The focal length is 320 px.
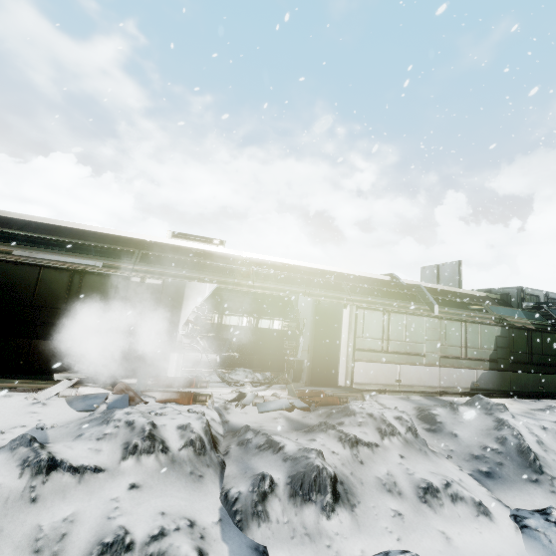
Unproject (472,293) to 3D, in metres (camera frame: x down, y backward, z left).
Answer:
(0.83, -16.66, -10.38)

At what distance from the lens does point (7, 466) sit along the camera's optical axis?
13.9 ft

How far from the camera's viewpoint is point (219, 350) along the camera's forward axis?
16595mm

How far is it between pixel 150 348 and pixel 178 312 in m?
1.30

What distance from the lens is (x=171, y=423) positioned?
5.65 metres

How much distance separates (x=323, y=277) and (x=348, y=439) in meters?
7.64

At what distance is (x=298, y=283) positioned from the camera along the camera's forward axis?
52.9 feet

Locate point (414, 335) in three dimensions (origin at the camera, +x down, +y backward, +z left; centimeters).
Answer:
(208, -1152, -495)

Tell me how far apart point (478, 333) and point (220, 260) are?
1050 cm

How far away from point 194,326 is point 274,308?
482cm

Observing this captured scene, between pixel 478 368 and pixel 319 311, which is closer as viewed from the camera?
pixel 319 311

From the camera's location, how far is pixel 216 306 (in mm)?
17772

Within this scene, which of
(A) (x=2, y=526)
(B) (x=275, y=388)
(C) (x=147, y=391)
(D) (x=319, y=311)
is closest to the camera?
(A) (x=2, y=526)

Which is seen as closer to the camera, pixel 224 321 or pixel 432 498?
pixel 432 498

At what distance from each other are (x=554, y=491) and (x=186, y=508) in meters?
7.09

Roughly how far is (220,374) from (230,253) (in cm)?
503

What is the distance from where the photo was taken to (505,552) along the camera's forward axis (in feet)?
16.2

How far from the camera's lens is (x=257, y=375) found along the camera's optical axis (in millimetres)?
10482

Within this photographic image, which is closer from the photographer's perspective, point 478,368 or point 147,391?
point 147,391

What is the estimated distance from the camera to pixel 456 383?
11892 millimetres

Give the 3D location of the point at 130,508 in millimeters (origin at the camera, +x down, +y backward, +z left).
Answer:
(2869, -4194, 1836)

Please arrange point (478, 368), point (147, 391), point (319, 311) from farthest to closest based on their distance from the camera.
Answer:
point (478, 368), point (319, 311), point (147, 391)

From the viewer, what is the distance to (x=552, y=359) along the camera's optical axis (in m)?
13.6
